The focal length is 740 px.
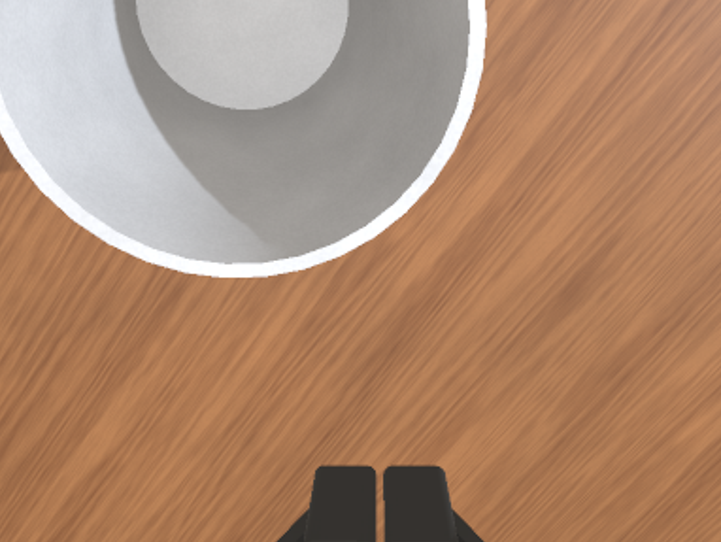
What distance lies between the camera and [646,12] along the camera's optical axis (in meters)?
0.214

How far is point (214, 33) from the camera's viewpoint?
0.197 meters

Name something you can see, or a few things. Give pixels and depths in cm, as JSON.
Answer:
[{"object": "cup", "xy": [225, 23], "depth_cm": 19.6}]

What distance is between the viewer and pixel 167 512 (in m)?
0.269

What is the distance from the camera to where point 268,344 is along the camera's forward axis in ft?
0.803

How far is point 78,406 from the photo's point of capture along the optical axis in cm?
24.6

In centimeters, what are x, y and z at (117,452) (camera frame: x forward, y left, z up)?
(25.5, 8.4, -6.2)

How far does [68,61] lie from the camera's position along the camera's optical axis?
152 mm

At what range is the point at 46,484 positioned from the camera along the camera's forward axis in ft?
0.843

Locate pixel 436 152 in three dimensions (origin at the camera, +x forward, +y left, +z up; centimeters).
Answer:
(14.0, -1.4, 2.3)

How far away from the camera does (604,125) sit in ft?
0.745
